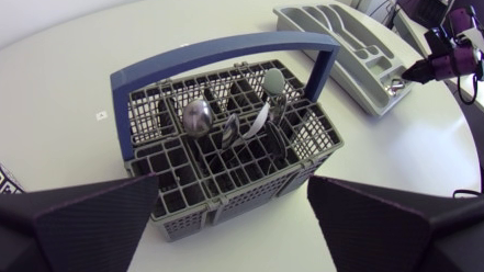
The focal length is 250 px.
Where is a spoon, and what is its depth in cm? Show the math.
Position in the image: (197, 115)
Endpoints: (193, 101), (201, 136)
Span in the image = √((201 - 193)² + (136 - 101)²) = 36 px
True span ≈ 3.3 cm
Depth = focal length × true span / span in the image = 250 × 3.3 / 36 = 22.9 cm
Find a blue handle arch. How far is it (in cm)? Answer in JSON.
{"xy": [222, 49], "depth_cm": 17.0}
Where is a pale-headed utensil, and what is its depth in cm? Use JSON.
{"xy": [272, 82], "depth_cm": 28.0}
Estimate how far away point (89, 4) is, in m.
0.546
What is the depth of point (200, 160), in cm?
23.1
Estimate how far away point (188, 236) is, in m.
0.283
